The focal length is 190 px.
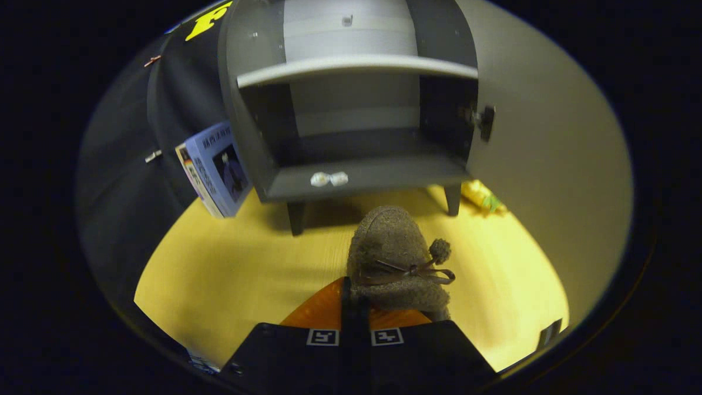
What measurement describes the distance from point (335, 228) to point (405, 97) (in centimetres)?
41.1

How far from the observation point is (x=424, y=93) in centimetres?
39.2

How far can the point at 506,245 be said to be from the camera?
271mm

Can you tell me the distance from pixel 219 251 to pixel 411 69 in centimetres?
48.6

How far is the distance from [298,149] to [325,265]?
0.276 metres

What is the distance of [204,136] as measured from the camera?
0.294 metres

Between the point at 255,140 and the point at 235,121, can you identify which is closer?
the point at 235,121

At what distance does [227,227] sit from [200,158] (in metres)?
0.188

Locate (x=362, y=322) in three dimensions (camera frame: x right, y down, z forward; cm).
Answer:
(0.5, 6.8, 7.3)

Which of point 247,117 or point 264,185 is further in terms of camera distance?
point 264,185

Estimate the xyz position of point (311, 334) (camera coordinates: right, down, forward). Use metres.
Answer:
(-0.018, 0.067, 0.061)

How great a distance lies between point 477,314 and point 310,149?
45.5 cm

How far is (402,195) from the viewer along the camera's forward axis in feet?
1.391

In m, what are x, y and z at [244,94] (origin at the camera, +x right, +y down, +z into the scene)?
(-0.133, -0.146, 0.178)

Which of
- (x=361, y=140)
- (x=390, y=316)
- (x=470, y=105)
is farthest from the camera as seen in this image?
(x=361, y=140)

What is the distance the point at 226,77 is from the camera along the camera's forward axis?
0.140 meters

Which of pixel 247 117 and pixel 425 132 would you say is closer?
pixel 247 117

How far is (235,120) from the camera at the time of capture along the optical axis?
17.7cm

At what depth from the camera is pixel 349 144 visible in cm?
38.8

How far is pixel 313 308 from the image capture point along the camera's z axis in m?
0.092

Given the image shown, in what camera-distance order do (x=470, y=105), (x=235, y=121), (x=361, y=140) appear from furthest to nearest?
(x=361, y=140), (x=470, y=105), (x=235, y=121)

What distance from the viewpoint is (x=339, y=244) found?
327mm

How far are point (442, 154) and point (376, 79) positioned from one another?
0.276 meters
